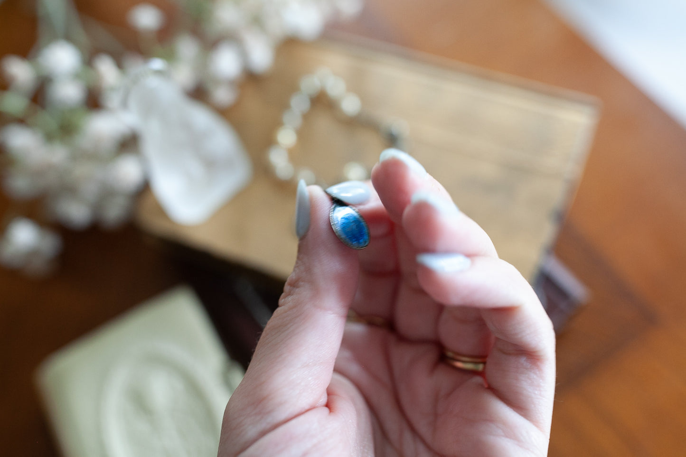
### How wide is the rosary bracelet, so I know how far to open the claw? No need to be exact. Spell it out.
seven centimetres

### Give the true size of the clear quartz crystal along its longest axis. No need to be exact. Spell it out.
seven centimetres

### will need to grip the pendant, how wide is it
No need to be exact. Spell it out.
one centimetre

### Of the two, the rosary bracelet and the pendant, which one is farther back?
the rosary bracelet

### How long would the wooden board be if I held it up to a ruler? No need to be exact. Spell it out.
twenty centimetres

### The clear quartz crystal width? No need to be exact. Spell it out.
four centimetres

